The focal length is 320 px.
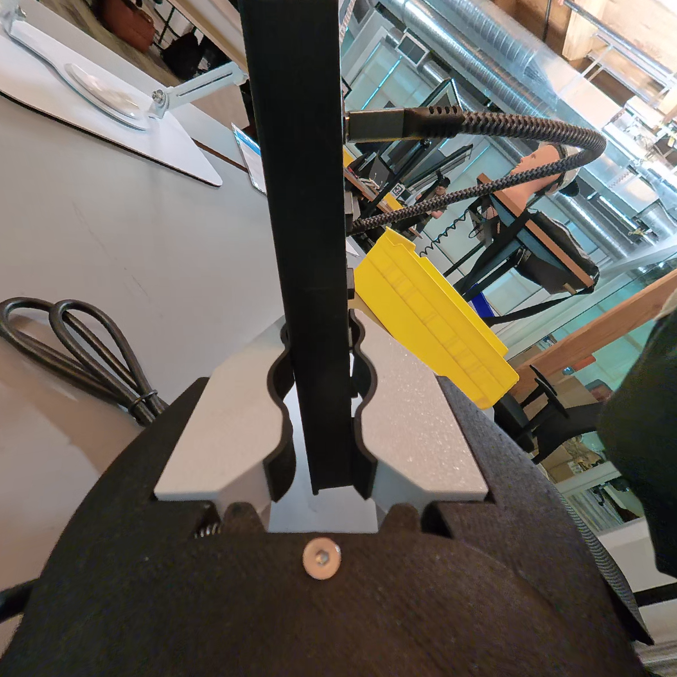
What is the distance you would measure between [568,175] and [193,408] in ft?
7.296

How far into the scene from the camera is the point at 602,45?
371.4 centimetres

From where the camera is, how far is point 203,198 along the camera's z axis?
33.6cm

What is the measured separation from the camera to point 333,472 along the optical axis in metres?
0.125

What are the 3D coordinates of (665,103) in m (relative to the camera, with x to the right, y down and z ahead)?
(3.207, -2.313, 3.273)

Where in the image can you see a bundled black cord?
(86,354)

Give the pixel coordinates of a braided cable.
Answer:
(500, 131)

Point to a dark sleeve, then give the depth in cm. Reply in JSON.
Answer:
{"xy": [663, 435], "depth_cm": 14.7}

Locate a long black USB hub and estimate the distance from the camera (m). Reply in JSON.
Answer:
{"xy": [297, 171], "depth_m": 0.079}

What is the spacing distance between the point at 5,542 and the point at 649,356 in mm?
264

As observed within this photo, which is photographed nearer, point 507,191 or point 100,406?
point 100,406

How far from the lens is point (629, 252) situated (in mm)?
4771

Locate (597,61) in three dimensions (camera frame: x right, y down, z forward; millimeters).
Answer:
(2838, -3045, 3635)

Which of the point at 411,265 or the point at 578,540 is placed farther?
the point at 411,265

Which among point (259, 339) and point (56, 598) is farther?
point (259, 339)

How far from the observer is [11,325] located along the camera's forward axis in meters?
0.120

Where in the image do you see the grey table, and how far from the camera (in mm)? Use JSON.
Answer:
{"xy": [74, 232], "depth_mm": 181}

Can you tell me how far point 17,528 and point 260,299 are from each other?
216mm

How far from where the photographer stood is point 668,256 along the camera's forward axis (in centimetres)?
361.7

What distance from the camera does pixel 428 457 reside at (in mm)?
71

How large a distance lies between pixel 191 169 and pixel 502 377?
1.520 ft

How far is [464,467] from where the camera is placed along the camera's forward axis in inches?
2.72

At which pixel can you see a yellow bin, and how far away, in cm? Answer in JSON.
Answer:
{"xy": [431, 318], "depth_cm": 46.1}
